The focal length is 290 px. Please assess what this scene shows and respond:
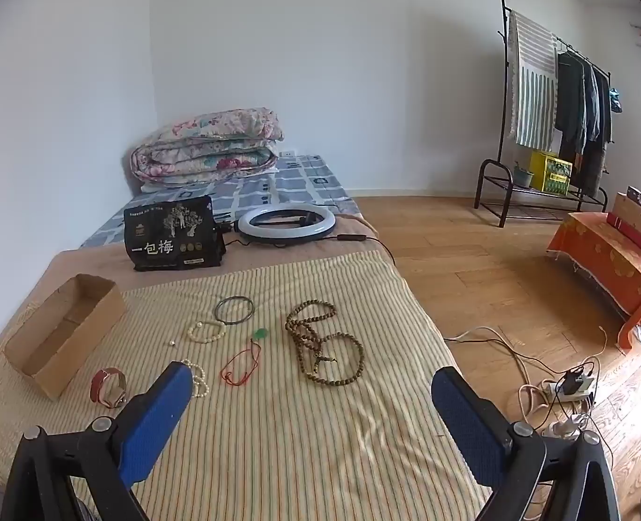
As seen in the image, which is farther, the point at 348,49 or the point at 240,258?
the point at 348,49

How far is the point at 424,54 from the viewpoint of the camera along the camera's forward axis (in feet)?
4.829

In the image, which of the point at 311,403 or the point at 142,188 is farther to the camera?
the point at 142,188

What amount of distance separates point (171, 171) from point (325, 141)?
963mm

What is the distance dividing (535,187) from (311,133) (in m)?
1.585

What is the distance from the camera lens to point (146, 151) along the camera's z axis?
1.119m

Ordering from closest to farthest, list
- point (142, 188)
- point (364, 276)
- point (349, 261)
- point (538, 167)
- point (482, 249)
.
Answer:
point (364, 276), point (349, 261), point (142, 188), point (482, 249), point (538, 167)

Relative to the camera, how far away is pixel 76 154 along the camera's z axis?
2.448 ft

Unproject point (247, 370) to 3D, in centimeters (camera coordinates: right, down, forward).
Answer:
(-10.1, 15.2, 37.3)

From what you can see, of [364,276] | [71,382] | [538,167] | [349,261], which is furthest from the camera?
[538,167]

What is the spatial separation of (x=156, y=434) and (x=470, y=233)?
170.2 centimetres

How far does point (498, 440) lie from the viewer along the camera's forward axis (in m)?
0.057

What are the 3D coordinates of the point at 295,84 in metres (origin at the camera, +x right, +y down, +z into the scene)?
(-0.138, -1.064, 1.516)

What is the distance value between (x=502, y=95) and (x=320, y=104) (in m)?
1.409

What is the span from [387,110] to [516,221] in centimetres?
115.4

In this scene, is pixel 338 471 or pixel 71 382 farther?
pixel 71 382

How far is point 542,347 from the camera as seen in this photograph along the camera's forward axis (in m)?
0.760

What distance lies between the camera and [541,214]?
71.28 inches

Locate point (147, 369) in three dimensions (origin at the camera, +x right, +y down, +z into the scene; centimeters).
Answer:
(-26.1, 16.1, 35.8)

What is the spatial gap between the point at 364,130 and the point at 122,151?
1416 millimetres

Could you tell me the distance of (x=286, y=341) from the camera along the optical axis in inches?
16.57

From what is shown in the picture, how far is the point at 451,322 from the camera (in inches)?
35.53

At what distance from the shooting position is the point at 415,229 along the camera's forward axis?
1527mm
